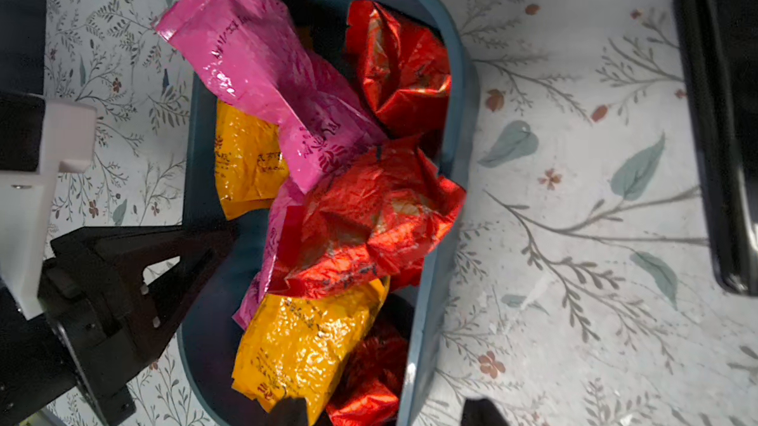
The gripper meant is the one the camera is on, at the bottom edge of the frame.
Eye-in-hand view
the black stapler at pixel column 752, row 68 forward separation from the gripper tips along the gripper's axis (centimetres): 8.2
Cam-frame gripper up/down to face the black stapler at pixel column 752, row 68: up
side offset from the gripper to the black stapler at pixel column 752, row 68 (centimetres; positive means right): +12.2
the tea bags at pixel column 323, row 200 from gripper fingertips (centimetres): 11.5
